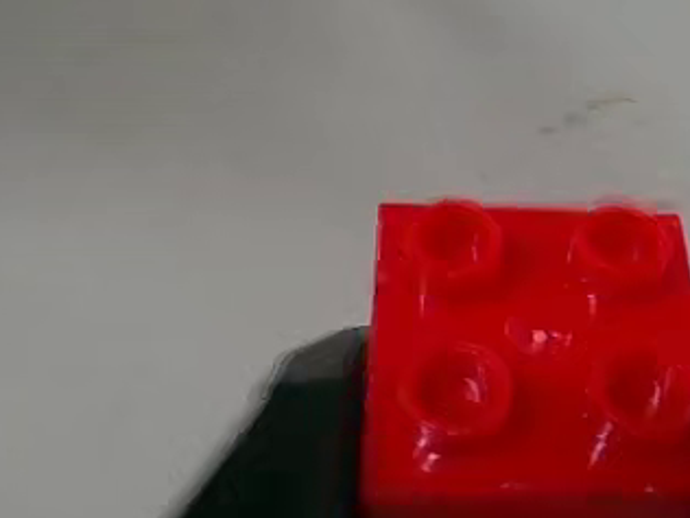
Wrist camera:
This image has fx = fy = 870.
Measured in 3D, the distance from the spot at pixel [490, 333] to the spot at pixel [662, 293] is 1.7 centimetres.
Of the two, the spot at pixel [490, 333] and the spot at pixel [660, 151], the farther is the spot at pixel [660, 151].
The spot at pixel [370, 44] and the spot at pixel [361, 405] are 7.9 centimetres apart.
The spot at pixel [577, 510] has a depth from the camera of 7.1 centimetres.
From the lens, the spot at pixel [370, 44] is about 14.2 centimetres away.
The spot at pixel [221, 514] lies at roughly 6.6 centimetres from the camera.
